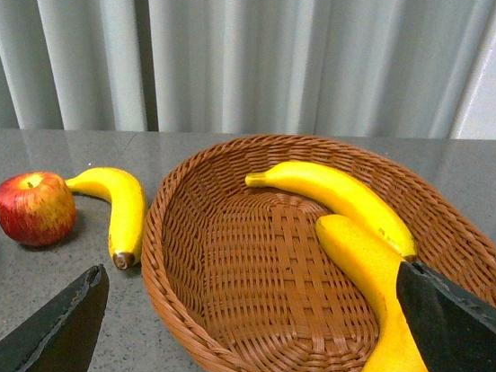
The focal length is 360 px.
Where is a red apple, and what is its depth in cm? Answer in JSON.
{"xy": [35, 208], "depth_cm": 32.8}
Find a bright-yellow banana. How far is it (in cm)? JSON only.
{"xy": [324, 183], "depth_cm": 38.6}
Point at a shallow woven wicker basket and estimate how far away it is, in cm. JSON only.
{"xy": [244, 287], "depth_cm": 29.8}
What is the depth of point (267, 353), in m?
0.244
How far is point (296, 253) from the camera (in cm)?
33.5
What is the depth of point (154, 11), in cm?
54.9
